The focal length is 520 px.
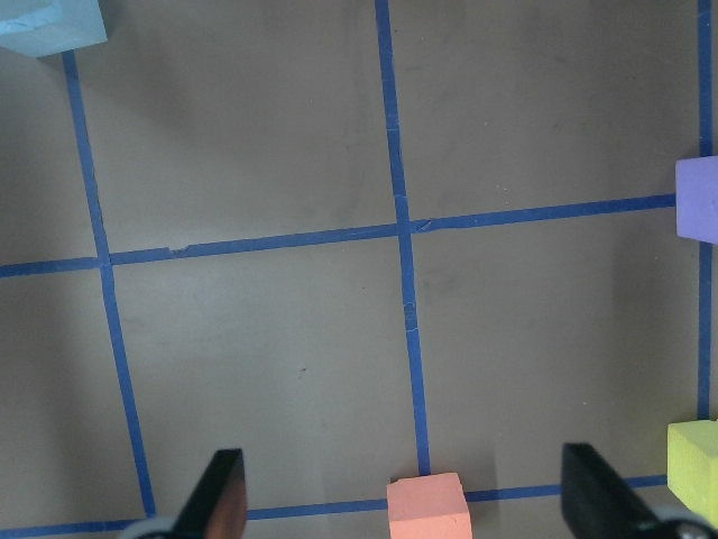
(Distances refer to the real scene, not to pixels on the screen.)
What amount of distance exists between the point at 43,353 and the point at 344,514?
29.4cm

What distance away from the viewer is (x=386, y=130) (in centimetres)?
40.1

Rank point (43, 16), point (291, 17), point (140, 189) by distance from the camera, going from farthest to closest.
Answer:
point (140, 189) → point (291, 17) → point (43, 16)

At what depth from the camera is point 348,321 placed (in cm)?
42.8

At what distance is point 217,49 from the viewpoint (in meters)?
0.393

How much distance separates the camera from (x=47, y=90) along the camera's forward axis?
1.319 ft

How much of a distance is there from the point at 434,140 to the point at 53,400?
1.269 feet

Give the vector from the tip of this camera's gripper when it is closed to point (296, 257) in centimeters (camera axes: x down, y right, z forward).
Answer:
(-6.9, -6.4, 25.9)

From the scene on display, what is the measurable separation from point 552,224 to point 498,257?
49 millimetres

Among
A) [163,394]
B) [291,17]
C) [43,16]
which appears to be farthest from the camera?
[163,394]

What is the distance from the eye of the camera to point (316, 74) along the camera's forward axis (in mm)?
395

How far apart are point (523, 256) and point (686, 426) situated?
7.82 inches

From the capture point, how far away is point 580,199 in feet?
1.335

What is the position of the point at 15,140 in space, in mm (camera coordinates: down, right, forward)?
(-103, -273, 409)

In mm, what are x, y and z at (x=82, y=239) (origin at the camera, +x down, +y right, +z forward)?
(-26, -225, 421)

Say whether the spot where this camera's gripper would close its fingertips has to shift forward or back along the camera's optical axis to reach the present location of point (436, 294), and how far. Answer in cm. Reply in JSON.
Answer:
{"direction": "forward", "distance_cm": 26.2}

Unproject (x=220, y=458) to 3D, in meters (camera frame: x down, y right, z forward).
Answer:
(0.051, -0.038, 0.140)

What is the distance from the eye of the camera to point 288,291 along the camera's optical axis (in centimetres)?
42.5

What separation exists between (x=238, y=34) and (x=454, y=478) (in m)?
0.395

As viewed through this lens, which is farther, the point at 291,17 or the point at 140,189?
the point at 140,189

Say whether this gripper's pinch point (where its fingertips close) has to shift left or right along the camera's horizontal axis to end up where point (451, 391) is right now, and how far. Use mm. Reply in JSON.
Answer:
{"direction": "right", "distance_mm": 64}

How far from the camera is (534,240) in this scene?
413 mm

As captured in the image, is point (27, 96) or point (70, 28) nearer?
point (70, 28)

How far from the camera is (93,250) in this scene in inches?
16.63

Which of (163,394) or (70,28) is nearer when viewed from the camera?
(70,28)

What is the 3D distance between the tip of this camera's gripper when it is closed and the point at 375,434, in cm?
29.6

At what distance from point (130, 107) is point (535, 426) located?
0.418 meters
